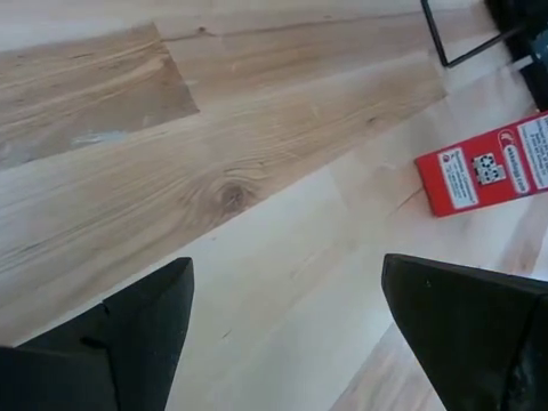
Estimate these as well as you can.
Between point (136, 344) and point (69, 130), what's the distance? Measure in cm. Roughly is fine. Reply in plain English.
Straight line: 8 cm.

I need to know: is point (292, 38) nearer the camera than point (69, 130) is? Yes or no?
No

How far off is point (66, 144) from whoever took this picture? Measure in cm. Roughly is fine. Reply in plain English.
Roughly 11 cm from the viewpoint.

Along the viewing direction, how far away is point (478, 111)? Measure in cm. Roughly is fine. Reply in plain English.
It's about 37 cm away.

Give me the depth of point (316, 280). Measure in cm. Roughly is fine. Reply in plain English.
Around 16 cm.

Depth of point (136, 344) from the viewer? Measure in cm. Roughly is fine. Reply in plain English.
7 cm or so.

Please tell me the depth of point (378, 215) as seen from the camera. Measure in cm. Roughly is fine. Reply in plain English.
Roughly 21 cm from the viewpoint.

